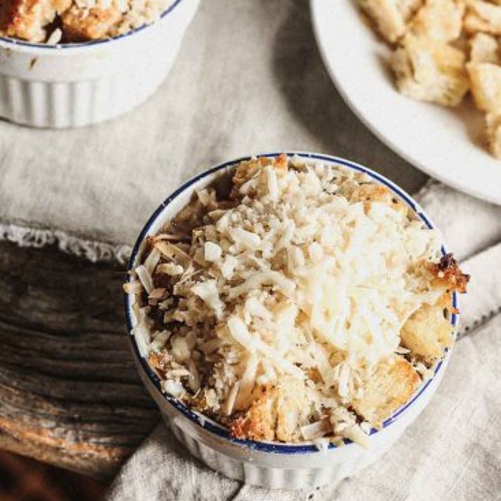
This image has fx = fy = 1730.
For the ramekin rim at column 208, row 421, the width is 88 millimeters.
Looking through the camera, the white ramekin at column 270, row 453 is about 471 millimeters away.
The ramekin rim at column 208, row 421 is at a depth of 473 millimeters.
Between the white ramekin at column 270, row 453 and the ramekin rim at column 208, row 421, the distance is 19 millimeters.
